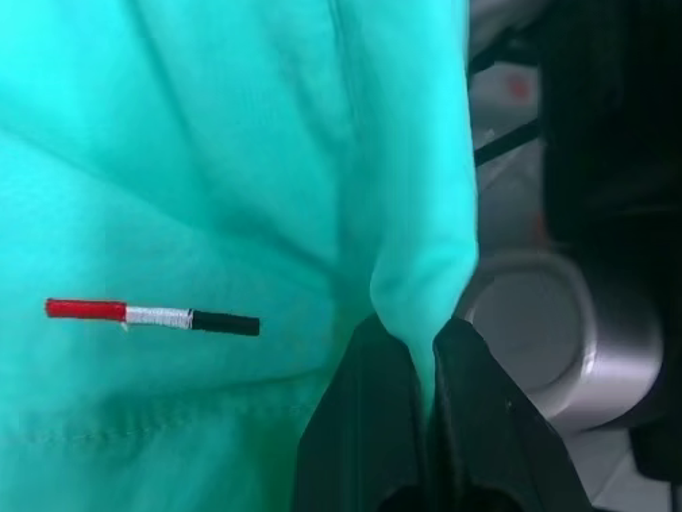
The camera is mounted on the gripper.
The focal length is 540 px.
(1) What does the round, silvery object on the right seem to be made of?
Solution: It seems to be made of metal.
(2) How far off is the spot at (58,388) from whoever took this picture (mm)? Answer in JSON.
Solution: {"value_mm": 92}
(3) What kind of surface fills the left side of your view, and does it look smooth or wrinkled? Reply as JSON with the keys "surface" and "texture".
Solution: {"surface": "fabric", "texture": "wrinkled"}
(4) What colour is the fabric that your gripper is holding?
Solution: The fabric is turquoise green.
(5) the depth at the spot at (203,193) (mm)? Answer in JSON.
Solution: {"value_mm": 100}
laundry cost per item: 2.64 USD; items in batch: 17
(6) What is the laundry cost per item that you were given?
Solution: The laundry cost per item is 2.64 USD.
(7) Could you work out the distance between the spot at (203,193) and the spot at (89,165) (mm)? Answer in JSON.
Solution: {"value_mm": 21}
